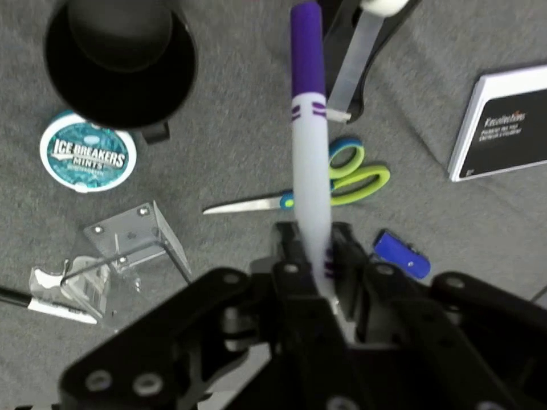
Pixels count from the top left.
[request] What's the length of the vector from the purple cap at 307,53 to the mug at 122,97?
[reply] 6.4 inches.
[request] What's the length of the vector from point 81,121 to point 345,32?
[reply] 8.5 inches.
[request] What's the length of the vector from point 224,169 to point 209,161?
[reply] 0.7 inches.
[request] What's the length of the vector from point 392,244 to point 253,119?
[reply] 10.6 inches.
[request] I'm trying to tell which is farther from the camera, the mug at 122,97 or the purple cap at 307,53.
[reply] The mug.
